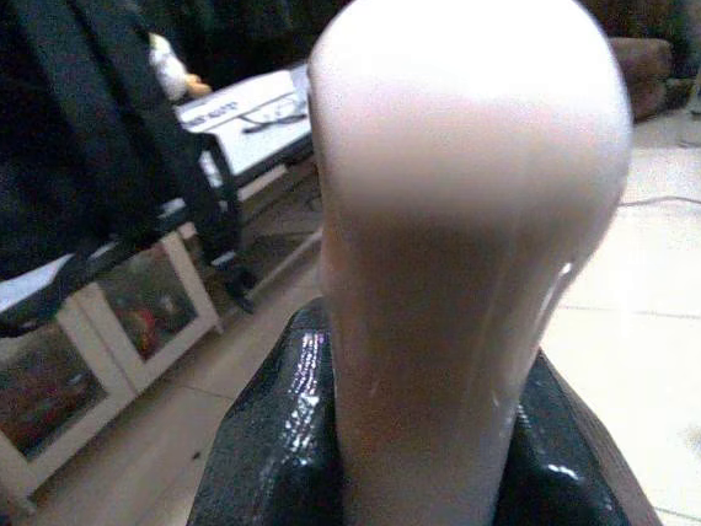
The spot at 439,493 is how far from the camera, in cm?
around 5.7 cm

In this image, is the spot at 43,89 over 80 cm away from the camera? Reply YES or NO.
NO

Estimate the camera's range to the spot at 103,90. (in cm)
around 46.0 cm

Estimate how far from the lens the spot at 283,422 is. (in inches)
around 2.3 in

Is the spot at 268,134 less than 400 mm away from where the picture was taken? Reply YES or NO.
NO

